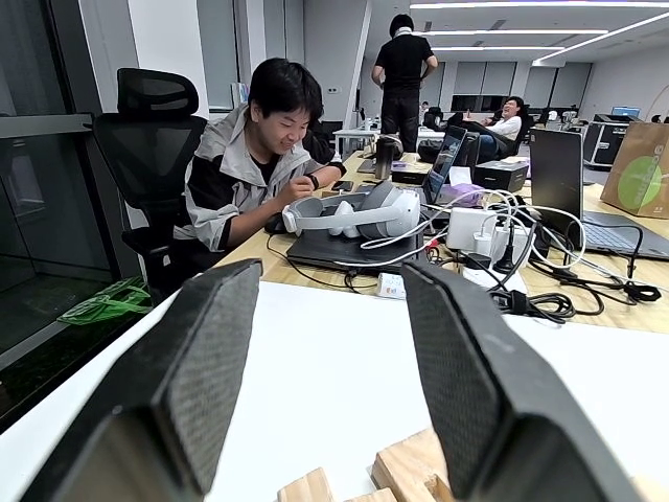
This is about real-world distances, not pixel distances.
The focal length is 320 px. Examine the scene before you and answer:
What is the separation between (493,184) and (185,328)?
1.365 meters

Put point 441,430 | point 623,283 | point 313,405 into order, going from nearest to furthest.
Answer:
point 441,430 → point 313,405 → point 623,283

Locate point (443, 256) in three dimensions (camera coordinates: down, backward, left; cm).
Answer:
(-0.5, -63.8, -22.4)

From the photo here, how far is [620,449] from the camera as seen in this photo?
0.273m

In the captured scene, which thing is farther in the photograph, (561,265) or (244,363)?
(561,265)

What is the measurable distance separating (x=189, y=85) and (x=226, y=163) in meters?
0.566

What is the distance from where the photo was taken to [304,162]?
113.2 cm

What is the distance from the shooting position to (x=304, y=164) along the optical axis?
116.5 centimetres

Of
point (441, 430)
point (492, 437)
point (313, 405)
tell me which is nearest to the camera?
point (492, 437)

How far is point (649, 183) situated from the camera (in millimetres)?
958

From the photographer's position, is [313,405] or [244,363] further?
[313,405]

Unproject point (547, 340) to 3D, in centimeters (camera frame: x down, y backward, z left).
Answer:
(10.4, -40.6, -27.4)

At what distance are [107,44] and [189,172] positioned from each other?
2.355 ft

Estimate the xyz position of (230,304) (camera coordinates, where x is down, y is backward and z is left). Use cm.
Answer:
(1.1, -7.8, 2.5)

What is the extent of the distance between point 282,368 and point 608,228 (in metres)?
0.925

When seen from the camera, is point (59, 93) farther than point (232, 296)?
Yes

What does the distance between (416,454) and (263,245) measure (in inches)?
20.76

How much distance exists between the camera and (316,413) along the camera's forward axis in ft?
0.989

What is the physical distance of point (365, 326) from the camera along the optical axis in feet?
1.388

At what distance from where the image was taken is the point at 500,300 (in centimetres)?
46.9

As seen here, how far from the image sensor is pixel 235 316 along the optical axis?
0.081 m

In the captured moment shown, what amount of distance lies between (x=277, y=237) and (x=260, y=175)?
0.346 metres

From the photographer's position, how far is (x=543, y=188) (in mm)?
881
